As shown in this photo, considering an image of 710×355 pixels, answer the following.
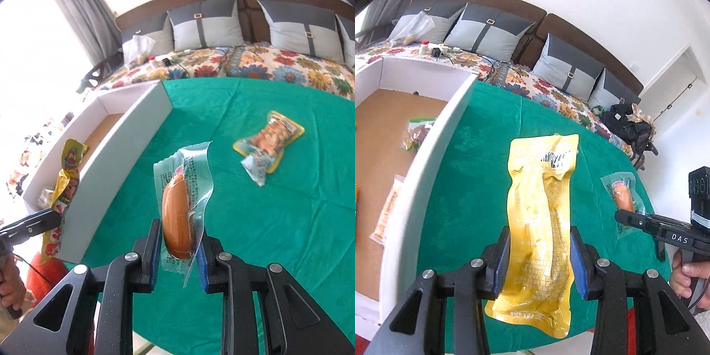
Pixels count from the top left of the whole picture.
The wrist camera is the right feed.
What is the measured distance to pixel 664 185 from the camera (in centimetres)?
192.9

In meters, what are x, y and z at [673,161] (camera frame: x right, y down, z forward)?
(2.070, -0.285, 1.820)

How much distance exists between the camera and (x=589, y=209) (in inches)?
15.55

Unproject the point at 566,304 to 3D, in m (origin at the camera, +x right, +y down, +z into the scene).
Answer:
(0.023, 0.091, 0.094)

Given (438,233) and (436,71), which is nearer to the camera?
(438,233)

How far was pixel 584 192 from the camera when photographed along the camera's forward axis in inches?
16.83

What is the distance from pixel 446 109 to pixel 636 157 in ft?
5.107

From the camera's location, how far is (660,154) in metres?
2.033

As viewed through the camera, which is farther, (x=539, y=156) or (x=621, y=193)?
(x=621, y=193)

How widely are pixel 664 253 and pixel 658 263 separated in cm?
8.0

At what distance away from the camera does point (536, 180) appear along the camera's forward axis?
11.6 cm

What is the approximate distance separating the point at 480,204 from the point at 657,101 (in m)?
2.907

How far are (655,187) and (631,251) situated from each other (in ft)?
7.599

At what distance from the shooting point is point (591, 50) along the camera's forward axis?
112.6 cm

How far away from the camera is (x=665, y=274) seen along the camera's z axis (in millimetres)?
414

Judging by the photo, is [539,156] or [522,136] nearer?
[539,156]

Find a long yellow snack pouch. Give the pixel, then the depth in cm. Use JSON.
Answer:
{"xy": [541, 229], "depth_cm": 10.6}

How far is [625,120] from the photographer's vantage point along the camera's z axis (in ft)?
4.277
